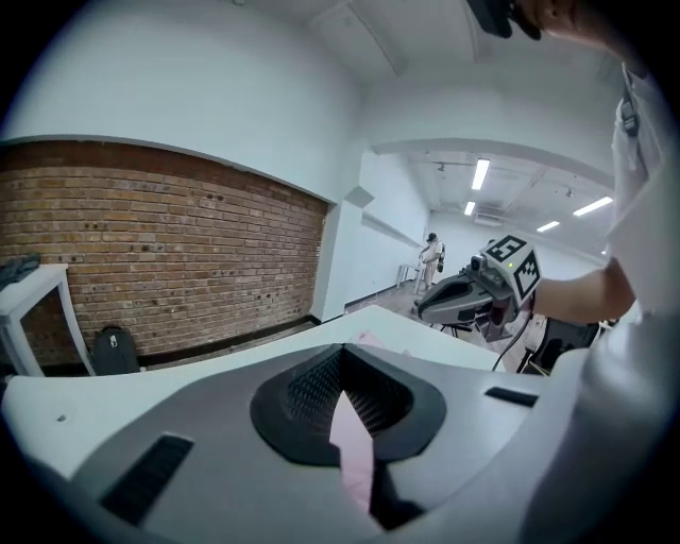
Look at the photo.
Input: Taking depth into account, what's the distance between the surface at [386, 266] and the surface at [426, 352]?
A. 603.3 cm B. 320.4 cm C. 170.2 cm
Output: B
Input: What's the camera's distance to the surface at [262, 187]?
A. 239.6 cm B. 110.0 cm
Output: B
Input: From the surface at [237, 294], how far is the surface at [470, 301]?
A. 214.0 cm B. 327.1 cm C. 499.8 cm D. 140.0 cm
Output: D
